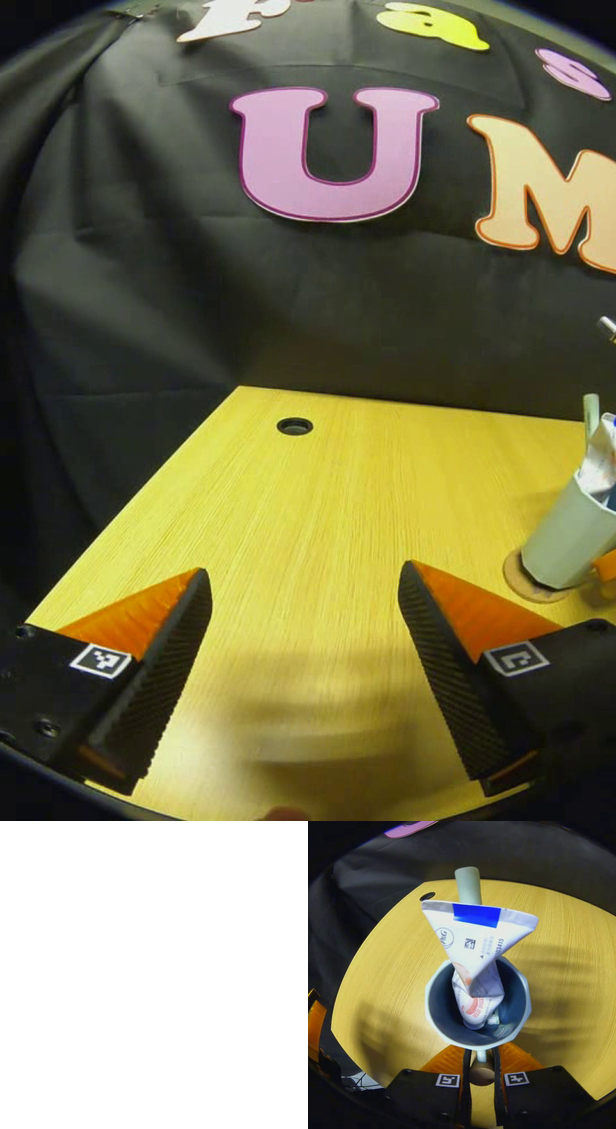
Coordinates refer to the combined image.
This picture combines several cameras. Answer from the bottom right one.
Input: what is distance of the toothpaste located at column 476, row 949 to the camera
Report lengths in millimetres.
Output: 56 millimetres
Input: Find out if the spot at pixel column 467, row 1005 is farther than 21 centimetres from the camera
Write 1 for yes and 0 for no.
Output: 0
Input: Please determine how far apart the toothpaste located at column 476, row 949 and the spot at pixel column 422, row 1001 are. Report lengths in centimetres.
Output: 19.7 centimetres
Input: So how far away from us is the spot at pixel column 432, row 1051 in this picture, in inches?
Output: 7.4 inches
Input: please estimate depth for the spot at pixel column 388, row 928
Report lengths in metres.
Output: 0.348 metres
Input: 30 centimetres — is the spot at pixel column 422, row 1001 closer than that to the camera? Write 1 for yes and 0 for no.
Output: 1
